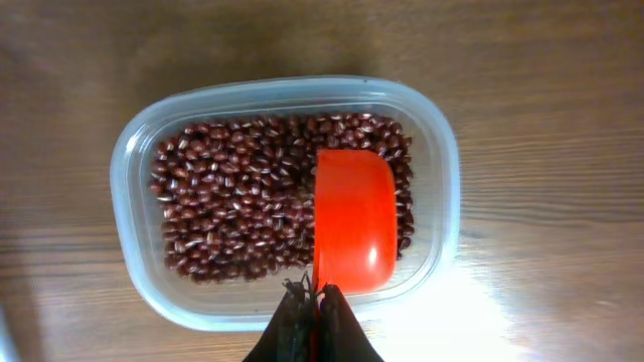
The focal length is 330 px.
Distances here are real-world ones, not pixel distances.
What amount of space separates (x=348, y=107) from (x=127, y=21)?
0.510 feet

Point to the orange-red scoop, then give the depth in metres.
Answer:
(354, 217), 0.121 metres

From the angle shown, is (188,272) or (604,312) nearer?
(188,272)

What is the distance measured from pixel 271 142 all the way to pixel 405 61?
0.107m

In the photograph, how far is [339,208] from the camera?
0.122 metres

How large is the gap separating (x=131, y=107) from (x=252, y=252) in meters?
0.128

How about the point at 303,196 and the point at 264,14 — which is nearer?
the point at 303,196

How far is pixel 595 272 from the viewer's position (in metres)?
0.243

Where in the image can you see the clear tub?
(136, 262)

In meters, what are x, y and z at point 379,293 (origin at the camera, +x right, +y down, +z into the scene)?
(0.032, 0.060, 0.173)

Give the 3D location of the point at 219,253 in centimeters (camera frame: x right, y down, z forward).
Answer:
(-5.5, 4.1, 18.1)

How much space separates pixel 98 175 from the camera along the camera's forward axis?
0.223 m

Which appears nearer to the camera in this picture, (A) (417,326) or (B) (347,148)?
(B) (347,148)

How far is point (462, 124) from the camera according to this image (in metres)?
0.220

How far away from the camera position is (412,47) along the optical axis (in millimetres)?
211

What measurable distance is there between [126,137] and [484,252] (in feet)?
0.781

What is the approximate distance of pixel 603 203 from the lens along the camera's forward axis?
23.4 centimetres

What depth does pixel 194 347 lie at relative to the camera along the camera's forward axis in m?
0.247

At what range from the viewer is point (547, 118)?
0.221 m

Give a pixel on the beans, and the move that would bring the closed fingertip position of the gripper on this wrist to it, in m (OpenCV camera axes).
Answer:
(236,201), offset (-0.044, -0.023, 0.080)
